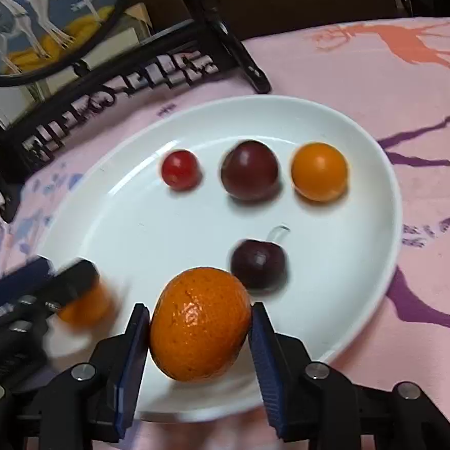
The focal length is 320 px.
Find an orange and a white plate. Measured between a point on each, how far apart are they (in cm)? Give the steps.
Orange: pixel (200, 322), depth ≈ 10.7 cm
White plate: pixel (141, 232), depth ≈ 24.0 cm
Difference in the image plane ≈ 5.6 cm
Depth difference = 24.0 - 10.7 = 13.3 cm
Distance = √(difference in the image plane² + depth difference²) = √(5.6² + 13.3²) = 14.4 cm
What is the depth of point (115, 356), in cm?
8.6
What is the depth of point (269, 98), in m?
0.24
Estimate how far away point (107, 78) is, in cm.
34.8
